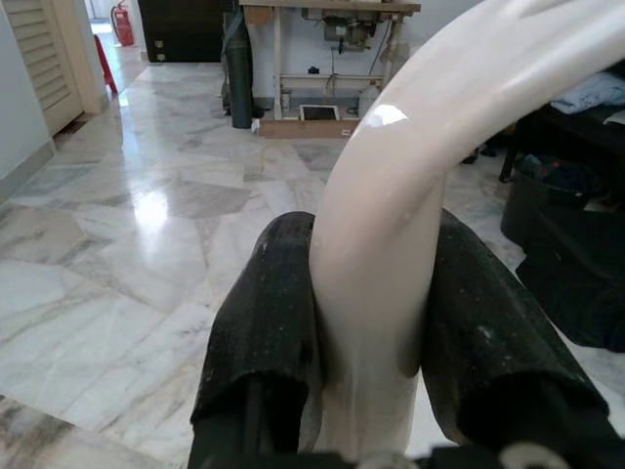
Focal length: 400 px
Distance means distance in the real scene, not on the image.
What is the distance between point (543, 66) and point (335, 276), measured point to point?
5.5 cm
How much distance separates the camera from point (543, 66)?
7.3 cm
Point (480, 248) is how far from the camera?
7.7 cm
